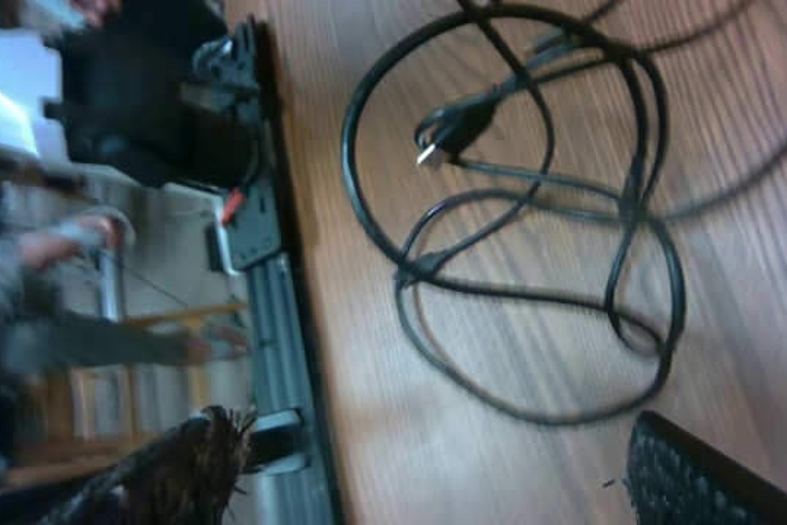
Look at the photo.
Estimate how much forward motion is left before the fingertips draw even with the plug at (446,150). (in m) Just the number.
0.278
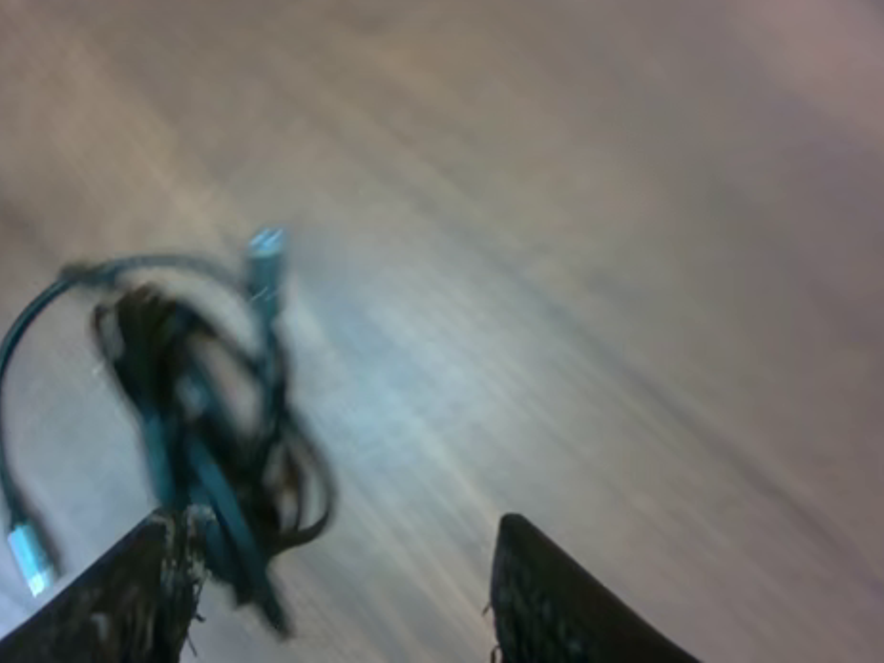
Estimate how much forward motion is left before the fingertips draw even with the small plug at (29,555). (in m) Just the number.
0.125
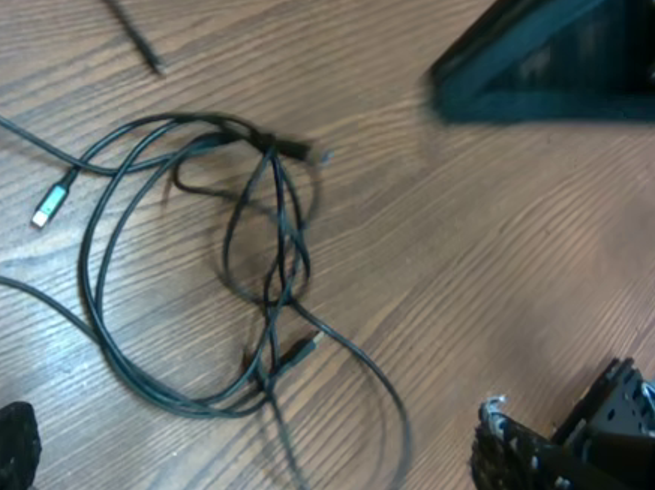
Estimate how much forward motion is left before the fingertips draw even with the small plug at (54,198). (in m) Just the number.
0.223
